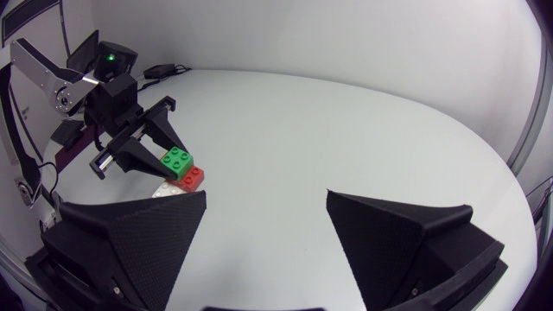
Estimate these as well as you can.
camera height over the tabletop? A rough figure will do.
~26 cm
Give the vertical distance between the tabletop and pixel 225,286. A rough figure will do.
~0 cm
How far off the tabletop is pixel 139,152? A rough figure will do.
~14 cm
